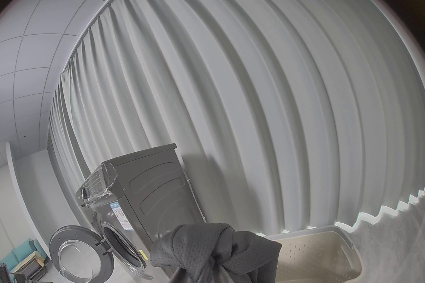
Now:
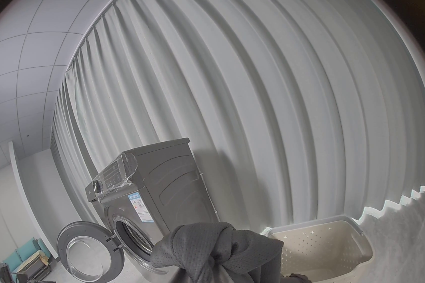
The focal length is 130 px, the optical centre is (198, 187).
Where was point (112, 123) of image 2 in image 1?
[105, 127]
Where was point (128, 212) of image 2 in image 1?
[113, 219]
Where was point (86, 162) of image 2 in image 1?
[80, 164]
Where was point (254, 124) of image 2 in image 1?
[243, 129]
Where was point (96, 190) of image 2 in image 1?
[84, 197]
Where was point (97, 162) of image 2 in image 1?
[91, 165]
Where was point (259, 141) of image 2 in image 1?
[248, 146]
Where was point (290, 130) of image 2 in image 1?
[280, 135]
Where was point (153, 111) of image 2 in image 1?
[143, 116]
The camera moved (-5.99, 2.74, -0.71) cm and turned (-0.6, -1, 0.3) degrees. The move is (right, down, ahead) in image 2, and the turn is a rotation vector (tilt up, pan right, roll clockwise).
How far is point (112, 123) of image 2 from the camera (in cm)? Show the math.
Same point in image 1: (105, 127)
Lens distortion: too large to triangulate
Depth ≈ 106.8 cm
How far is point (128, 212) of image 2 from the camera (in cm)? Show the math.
Same point in image 1: (113, 219)
Lens distortion: too large to triangulate
Depth ≈ 46.2 cm
